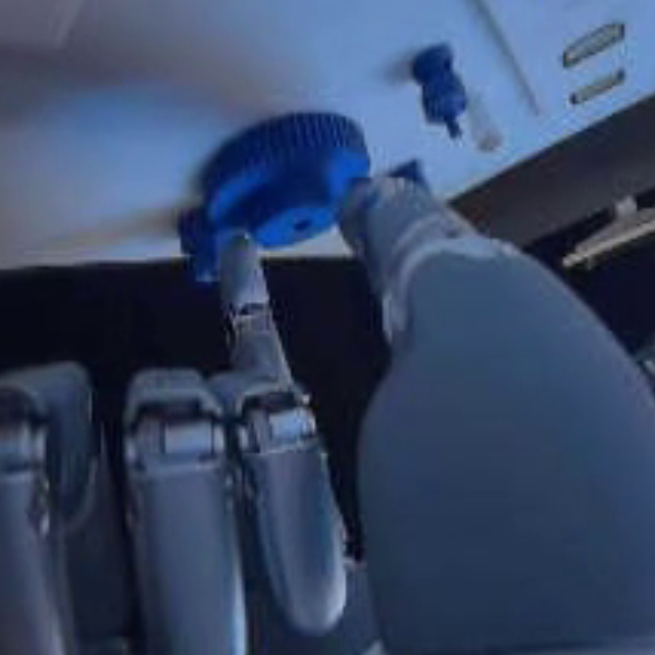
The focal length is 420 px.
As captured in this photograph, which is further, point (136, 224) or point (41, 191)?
point (136, 224)

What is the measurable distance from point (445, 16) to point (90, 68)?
0.088m

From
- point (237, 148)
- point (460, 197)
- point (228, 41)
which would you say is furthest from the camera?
point (460, 197)

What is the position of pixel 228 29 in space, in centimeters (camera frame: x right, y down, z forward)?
(-2.3, -5.2, 8.1)

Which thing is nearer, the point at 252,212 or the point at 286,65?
the point at 286,65

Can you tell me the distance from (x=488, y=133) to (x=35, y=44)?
139mm

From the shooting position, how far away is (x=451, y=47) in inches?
4.32

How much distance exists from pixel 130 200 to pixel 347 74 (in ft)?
0.262

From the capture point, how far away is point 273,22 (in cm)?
8.4

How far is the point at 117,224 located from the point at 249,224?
0.051 metres

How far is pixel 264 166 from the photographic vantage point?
121mm

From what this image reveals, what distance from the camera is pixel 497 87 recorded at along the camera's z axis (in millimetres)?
137

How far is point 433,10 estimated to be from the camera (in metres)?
0.093

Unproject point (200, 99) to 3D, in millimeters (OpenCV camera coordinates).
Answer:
(-34, -48, 99)

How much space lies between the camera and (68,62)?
0.070 metres

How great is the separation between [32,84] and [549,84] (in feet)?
0.516

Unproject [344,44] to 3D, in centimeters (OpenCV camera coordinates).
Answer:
(0.4, -5.9, 9.8)

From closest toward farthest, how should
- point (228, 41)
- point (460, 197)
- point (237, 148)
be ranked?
1. point (228, 41)
2. point (237, 148)
3. point (460, 197)

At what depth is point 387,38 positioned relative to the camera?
0.099 m

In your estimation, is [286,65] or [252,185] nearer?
[286,65]

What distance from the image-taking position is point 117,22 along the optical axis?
0.221 ft

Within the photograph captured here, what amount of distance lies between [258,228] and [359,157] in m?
0.040

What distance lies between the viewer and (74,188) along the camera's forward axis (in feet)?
0.363
